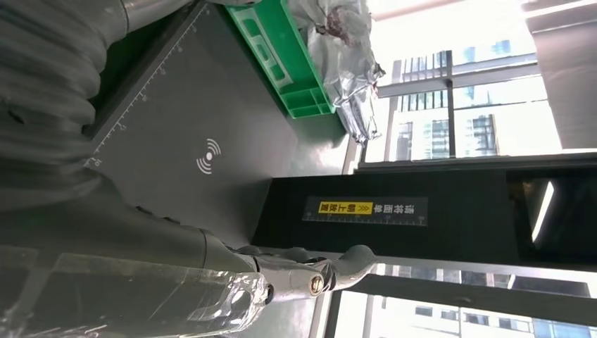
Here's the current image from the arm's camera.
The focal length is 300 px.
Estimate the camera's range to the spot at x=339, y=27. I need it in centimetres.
74.6 centimetres
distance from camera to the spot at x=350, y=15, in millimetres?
737 millimetres
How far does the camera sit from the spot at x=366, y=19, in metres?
0.754 metres
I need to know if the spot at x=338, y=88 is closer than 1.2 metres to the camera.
yes
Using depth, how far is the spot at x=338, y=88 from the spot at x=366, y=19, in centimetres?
18.7 centimetres
